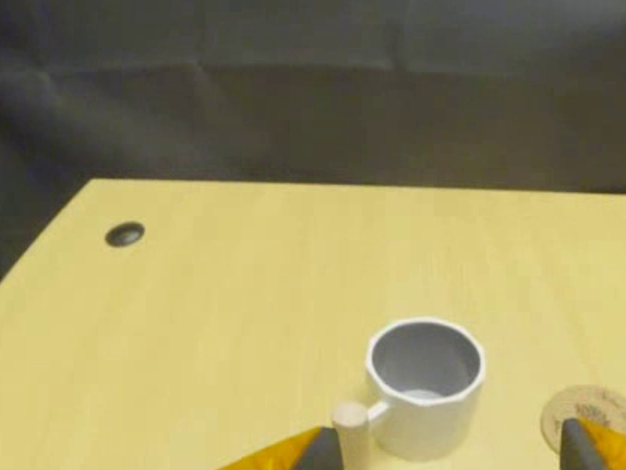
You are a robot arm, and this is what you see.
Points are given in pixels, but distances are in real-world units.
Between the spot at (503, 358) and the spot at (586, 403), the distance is 4 inches.
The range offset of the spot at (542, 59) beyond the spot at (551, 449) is 11 inches.
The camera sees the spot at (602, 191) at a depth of 27 inches.
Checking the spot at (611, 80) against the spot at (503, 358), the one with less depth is the spot at (503, 358).
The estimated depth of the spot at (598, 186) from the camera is 27 inches.
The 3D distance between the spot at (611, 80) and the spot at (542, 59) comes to 5 inches.
